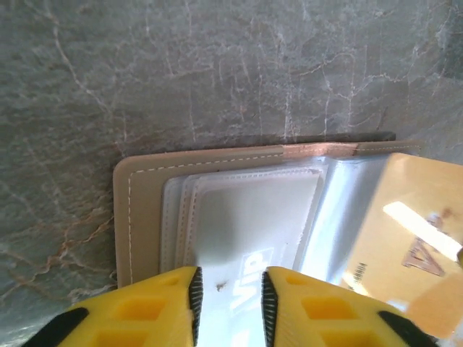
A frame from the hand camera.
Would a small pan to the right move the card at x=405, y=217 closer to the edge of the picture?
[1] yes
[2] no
[2]
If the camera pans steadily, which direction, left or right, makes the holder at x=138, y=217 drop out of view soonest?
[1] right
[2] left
[1]
